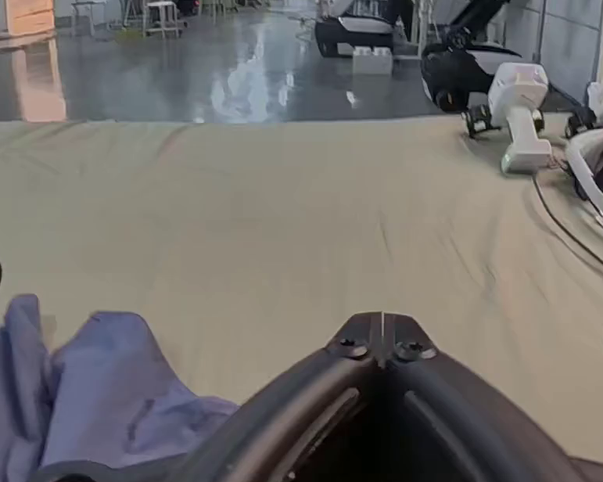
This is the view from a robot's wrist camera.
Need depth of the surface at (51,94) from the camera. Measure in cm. 318.2cm.
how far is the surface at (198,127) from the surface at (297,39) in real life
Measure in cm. 408.0cm.
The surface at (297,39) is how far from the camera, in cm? 449.0cm.
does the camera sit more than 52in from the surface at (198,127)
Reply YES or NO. NO.
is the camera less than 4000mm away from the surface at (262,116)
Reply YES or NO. YES.
